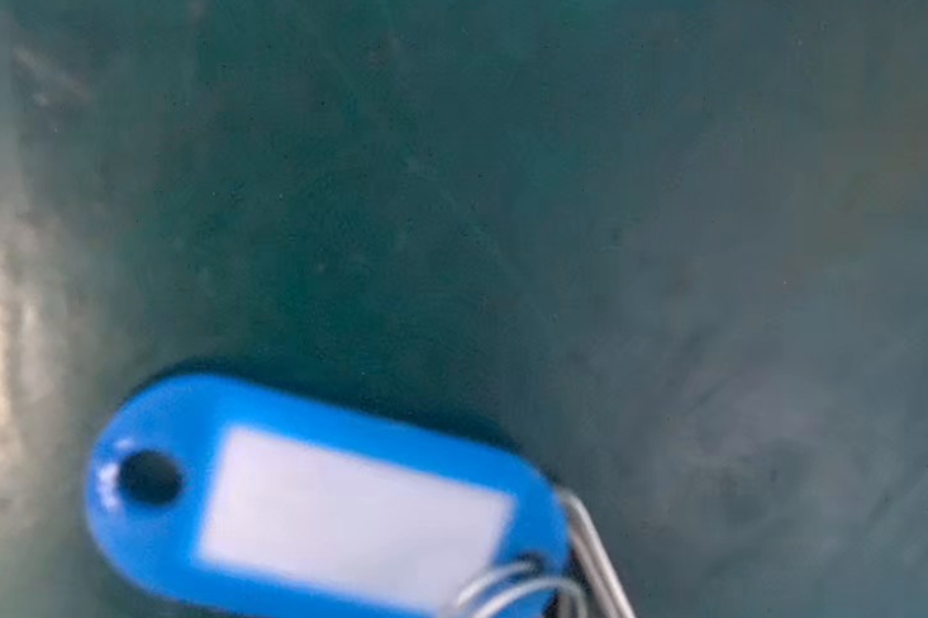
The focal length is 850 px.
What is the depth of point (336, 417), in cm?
8.3
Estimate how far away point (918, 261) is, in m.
0.087
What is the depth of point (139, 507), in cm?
8.3
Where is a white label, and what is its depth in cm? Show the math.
Location: (341, 523)
Opposite edges: (212, 492), (493, 562)
Span in the image = √((493 − 212)² + (562 − 492)²) = 290 px
Real span ≈ 3.0 cm
Depth = focal length × real span / span in the image = 850 × 3.0 / 290 = 8.8 cm
